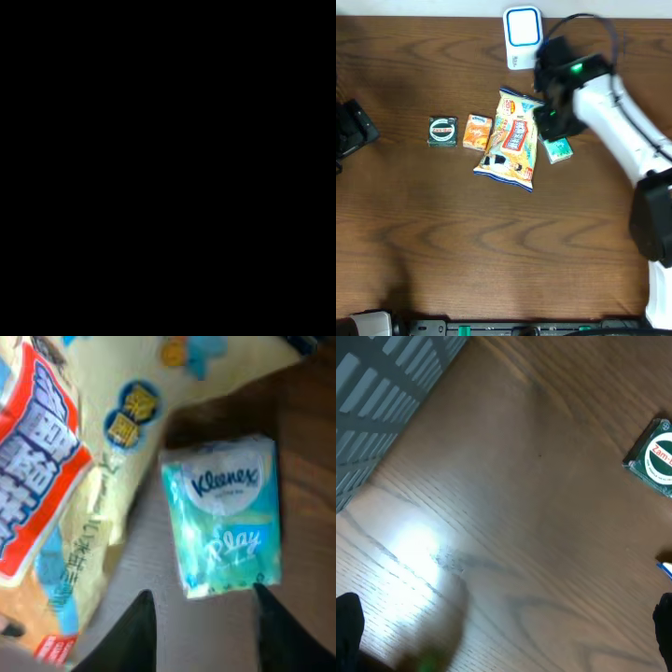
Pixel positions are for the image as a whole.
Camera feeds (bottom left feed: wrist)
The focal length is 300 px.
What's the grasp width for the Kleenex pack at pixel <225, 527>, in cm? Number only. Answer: 5.1
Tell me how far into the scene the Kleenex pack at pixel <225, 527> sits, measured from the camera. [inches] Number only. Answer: 5.5
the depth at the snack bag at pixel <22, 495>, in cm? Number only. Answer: 11.9
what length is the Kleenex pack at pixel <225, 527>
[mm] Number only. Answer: 75
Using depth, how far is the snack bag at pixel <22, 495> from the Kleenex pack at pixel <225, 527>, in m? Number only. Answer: 0.086
